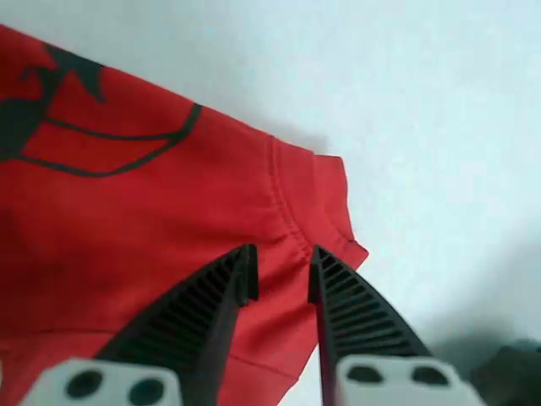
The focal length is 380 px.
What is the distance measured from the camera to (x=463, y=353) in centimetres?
21.6

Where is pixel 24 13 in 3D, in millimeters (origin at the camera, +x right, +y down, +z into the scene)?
(-107, -80, 159)

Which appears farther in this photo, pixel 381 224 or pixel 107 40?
pixel 381 224

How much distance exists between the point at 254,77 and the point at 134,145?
0.062 metres

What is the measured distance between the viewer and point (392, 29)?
18.0 centimetres

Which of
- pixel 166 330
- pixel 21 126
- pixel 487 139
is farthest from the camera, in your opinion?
pixel 487 139

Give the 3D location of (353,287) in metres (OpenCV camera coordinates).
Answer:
(0.021, 0.023, 0.105)

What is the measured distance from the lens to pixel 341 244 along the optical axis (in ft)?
0.629

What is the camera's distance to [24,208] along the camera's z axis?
164 mm

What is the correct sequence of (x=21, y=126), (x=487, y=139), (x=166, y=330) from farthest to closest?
(x=487, y=139)
(x=21, y=126)
(x=166, y=330)

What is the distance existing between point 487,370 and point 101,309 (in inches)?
7.41

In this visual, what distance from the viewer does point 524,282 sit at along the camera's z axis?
0.698 ft

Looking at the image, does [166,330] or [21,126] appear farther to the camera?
[21,126]

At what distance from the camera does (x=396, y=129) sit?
18.9cm

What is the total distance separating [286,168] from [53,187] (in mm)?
102

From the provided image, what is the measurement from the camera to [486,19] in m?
0.185

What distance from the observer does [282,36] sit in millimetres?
175

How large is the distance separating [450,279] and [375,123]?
94mm

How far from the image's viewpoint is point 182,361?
3.20 inches

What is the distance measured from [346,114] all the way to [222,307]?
0.391 ft

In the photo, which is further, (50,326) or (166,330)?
(50,326)

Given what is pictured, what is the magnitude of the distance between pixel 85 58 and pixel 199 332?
0.133 metres

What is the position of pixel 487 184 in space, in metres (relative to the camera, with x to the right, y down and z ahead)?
(0.109, -0.010, 0.200)
